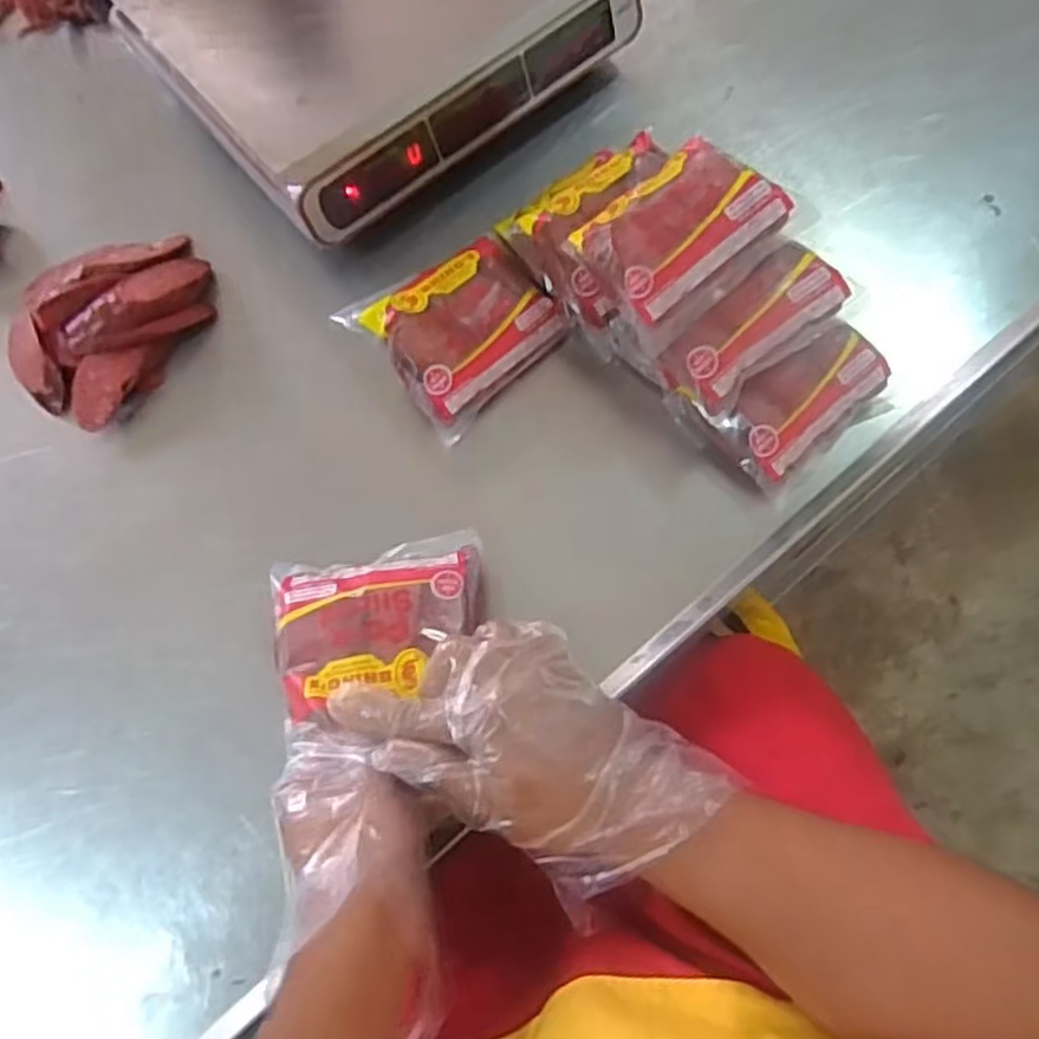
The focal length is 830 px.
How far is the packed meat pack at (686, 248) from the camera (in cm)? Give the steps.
Edge pixels: (777, 184), (623, 341)
True size: about 15.0 cm
Size in pixels = sqrt((777 - 623)^2 + (341 - 184)^2) = 220 px
Depth = focal length * true size / size in pixels = 830 * 15.0 / 220 = 56.6 cm
